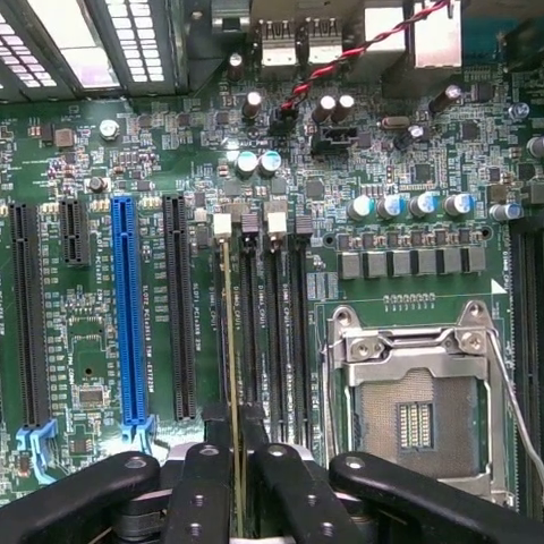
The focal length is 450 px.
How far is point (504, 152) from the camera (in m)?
0.187
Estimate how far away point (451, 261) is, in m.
0.182
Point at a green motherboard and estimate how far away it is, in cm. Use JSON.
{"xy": [76, 149], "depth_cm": 18.4}
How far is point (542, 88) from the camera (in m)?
0.187
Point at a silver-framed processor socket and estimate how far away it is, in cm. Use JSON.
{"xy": [411, 414], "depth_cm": 18.5}
